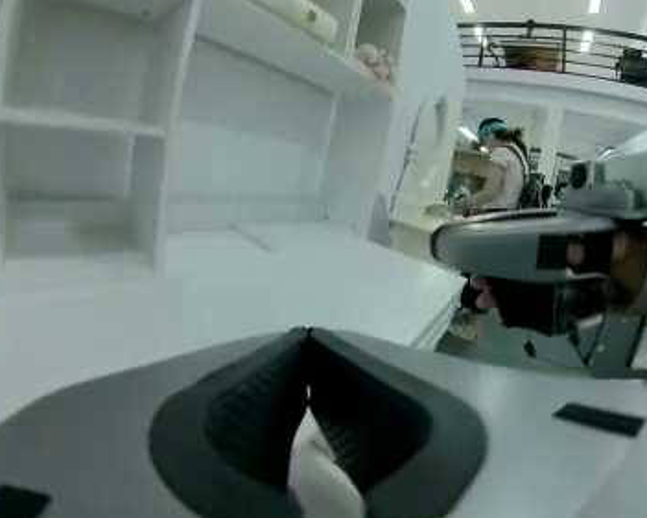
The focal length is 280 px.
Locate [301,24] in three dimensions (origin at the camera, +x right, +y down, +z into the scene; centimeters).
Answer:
(-3.8, -46.2, 42.6)

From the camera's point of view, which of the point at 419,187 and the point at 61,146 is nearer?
the point at 61,146

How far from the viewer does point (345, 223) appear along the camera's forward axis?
3.323ft

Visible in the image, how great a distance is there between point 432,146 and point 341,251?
134.3 centimetres

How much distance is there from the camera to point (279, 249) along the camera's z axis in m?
0.70

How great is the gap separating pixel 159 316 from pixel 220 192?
460mm

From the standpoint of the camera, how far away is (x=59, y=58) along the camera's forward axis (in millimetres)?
302

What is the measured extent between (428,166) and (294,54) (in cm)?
141.7

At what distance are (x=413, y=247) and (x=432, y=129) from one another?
2.657 ft

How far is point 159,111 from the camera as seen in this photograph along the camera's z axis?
0.37 metres

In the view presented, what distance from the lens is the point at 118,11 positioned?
1.059ft

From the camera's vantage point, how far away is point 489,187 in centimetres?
151.1

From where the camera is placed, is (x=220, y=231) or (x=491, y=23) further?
(x=491, y=23)

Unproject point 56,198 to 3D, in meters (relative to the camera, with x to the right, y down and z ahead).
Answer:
(-0.549, -0.095, 0.421)

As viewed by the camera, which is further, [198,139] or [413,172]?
[413,172]

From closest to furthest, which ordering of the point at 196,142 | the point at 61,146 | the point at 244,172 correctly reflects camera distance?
1. the point at 61,146
2. the point at 196,142
3. the point at 244,172

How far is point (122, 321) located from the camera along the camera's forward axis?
32.9 centimetres

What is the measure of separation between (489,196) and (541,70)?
9.902 ft

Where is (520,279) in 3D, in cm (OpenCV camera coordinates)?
(11.7, 1.7, 15.3)

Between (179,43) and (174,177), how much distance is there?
363 millimetres

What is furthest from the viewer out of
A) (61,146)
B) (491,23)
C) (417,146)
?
(491,23)

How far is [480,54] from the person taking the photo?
3.08m

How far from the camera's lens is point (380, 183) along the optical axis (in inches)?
35.91
